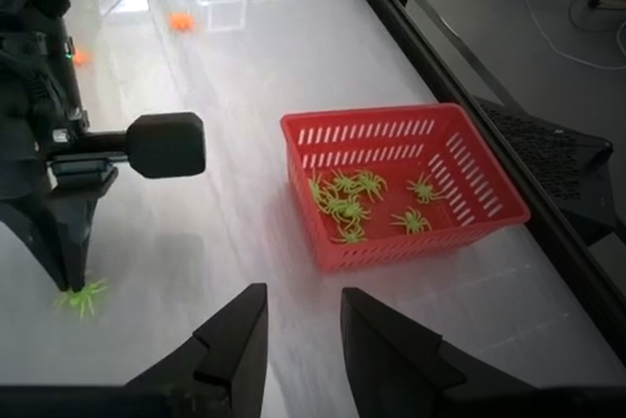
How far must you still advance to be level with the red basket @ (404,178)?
That'd be 25.3 centimeters.
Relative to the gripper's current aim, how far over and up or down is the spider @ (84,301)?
13.0 centimeters to the left and 8.0 centimeters down in the tool frame.
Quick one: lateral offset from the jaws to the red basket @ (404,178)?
Roughly 10.3 centimeters to the right.
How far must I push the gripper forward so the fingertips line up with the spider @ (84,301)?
About 13.6 centimeters along the axis.
